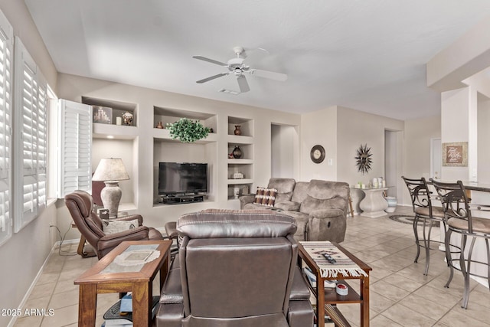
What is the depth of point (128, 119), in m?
4.371
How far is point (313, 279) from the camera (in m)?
1.700
